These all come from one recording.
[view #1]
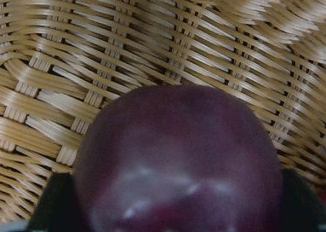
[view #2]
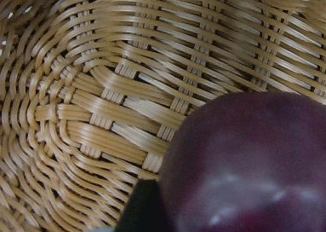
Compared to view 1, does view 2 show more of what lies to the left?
Yes.
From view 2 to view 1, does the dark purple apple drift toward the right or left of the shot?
Left.
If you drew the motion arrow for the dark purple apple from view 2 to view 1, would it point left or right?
Left.
